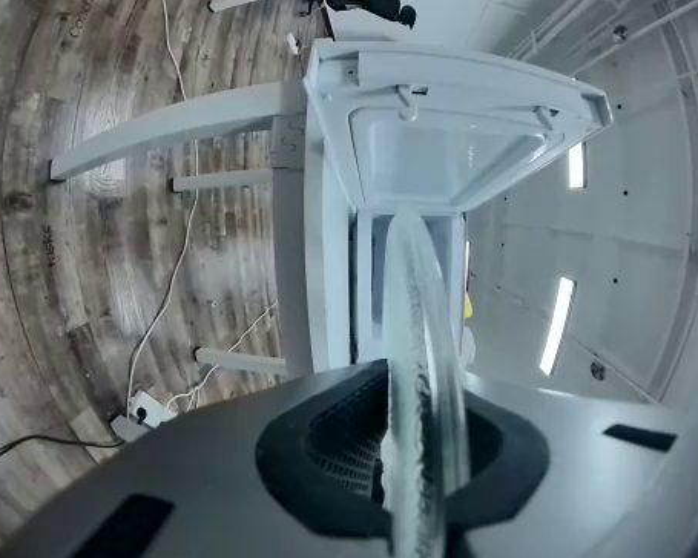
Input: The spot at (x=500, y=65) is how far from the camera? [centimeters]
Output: approx. 9.2 cm
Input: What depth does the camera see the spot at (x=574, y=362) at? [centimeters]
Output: approx. 222.4 cm
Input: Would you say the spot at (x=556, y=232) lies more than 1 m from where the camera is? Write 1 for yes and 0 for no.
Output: 1
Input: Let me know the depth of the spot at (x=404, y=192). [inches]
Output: approx. 14.5 in
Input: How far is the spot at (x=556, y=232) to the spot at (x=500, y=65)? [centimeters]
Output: approx. 415.0 cm
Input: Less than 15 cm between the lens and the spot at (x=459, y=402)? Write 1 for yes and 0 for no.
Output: 1
